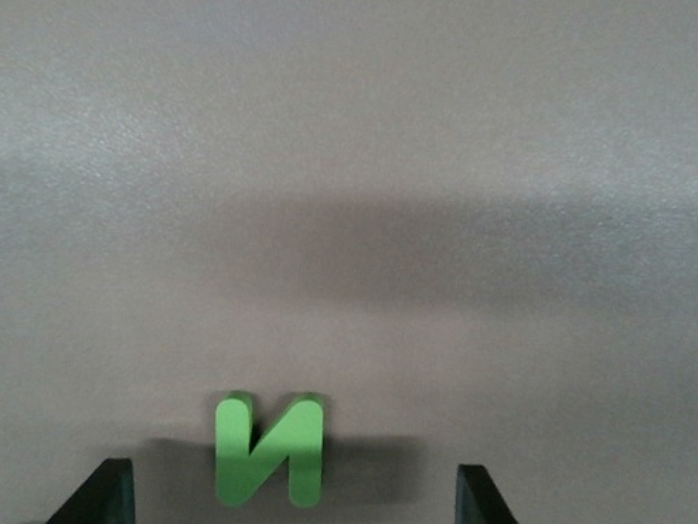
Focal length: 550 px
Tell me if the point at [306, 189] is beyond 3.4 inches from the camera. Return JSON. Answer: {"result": true}
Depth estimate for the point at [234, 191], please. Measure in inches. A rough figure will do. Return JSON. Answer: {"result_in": 6}
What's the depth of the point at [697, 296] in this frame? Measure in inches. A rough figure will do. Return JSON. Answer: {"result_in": 6}
